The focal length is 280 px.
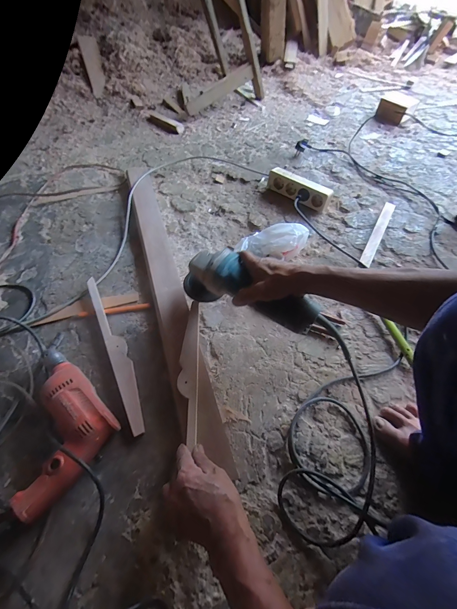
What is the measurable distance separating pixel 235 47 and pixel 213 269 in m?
1.546

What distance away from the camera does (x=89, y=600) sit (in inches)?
14.52

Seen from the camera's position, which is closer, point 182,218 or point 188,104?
point 182,218

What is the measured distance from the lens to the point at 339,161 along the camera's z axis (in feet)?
3.143

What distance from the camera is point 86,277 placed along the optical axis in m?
0.674

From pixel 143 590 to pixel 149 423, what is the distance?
8.21 inches

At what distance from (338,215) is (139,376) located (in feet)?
2.275

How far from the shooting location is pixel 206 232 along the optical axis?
2.545 feet

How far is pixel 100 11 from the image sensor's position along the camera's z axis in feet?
4.019

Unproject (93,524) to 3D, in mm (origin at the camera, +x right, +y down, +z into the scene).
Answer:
(-202, 328, 417)

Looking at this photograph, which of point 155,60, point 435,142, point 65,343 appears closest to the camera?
point 65,343

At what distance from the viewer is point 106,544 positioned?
0.401 metres

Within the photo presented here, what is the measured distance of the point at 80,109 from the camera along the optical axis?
44.91 inches

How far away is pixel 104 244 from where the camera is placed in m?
0.738

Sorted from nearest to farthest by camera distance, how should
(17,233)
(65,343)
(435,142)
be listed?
(65,343)
(17,233)
(435,142)

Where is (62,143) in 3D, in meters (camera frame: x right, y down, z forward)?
(-0.604, -0.587, 1.017)

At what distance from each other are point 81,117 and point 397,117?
4.078 feet

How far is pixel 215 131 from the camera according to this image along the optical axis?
1.078m

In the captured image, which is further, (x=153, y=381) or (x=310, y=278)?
(x=153, y=381)

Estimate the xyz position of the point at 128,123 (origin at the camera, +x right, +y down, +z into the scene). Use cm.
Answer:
(-39.9, -72.2, 111.1)

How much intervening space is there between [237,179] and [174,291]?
50.5 cm

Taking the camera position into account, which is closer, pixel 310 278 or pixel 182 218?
pixel 310 278

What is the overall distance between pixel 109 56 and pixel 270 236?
3.823ft
